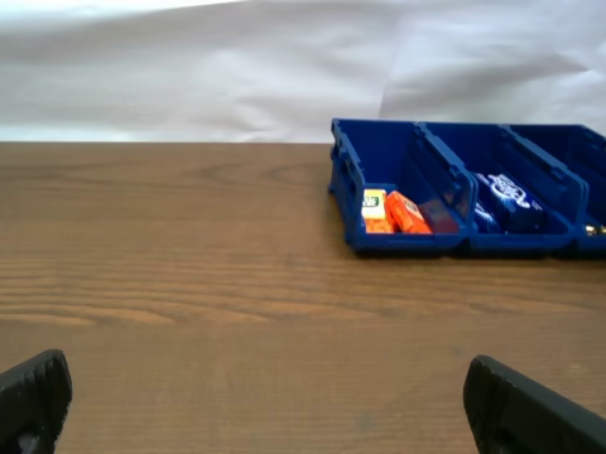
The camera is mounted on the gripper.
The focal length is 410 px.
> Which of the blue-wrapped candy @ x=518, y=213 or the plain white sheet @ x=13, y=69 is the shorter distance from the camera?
In this photo, of the blue-wrapped candy @ x=518, y=213 and the plain white sheet, the one closer to the camera is the blue-wrapped candy.
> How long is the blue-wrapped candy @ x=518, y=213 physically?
In real life, the blue-wrapped candy @ x=518, y=213 is about 0.087 metres long.
